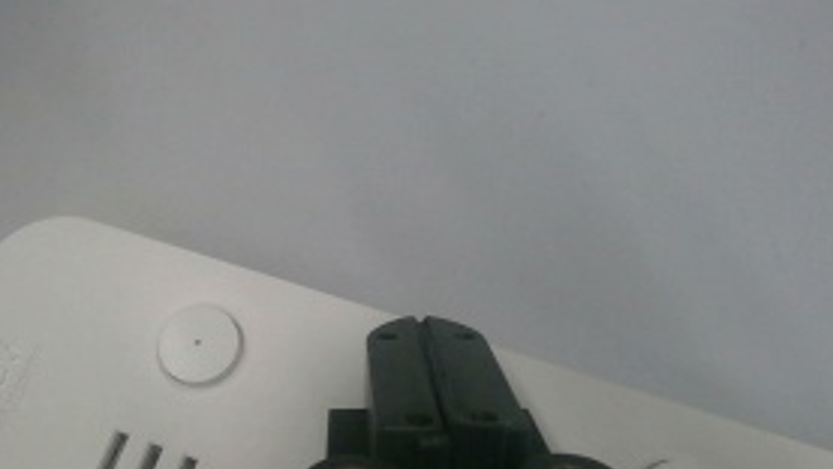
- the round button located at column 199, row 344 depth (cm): 11.6
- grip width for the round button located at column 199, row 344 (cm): 1.5
